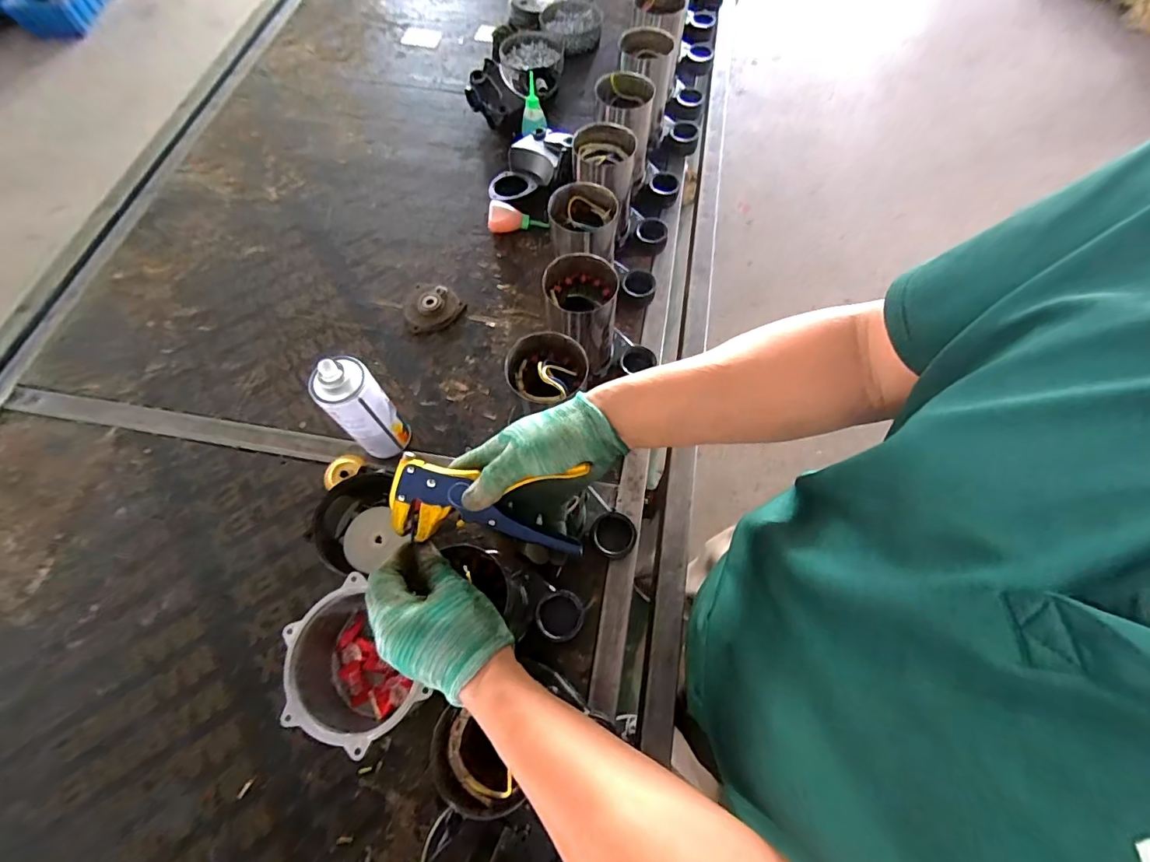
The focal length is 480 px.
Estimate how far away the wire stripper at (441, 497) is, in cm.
42.0
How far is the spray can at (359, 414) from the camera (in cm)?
60.3
